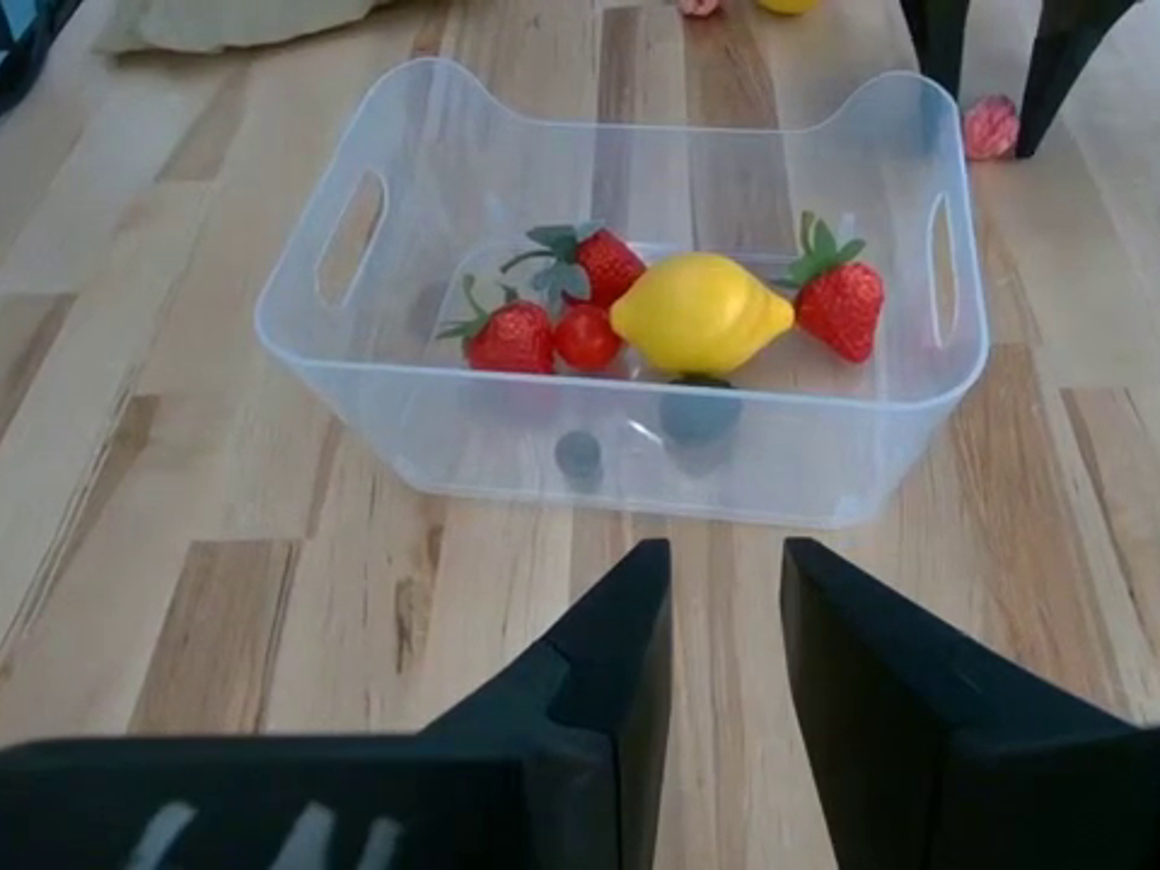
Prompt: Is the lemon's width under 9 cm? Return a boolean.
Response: true

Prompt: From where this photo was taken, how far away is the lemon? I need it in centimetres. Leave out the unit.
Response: 26.7

